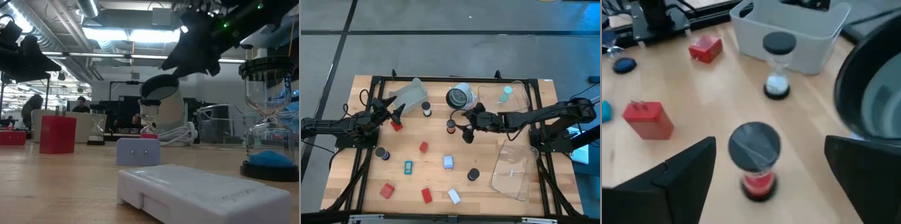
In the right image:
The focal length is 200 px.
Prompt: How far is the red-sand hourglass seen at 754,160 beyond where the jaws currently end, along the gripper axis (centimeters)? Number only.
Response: 4.7

